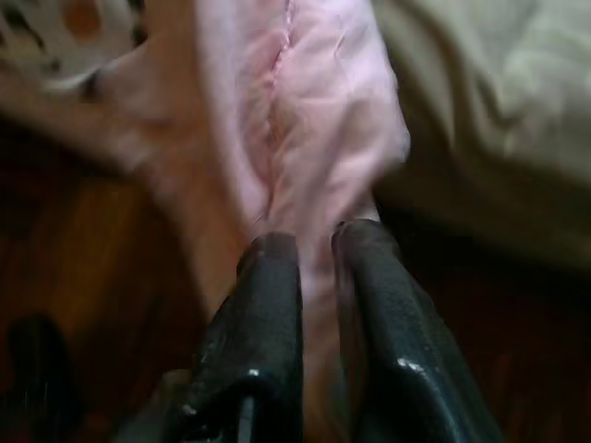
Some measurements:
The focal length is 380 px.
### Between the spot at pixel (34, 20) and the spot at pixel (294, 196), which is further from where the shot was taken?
The spot at pixel (34, 20).

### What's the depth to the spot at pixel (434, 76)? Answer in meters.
0.270 m.

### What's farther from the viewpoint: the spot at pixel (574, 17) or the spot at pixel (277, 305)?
The spot at pixel (574, 17).

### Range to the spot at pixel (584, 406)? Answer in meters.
0.865 m.

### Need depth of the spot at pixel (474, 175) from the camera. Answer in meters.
0.335 m.

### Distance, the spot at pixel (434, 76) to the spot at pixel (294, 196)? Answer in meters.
0.211 m.

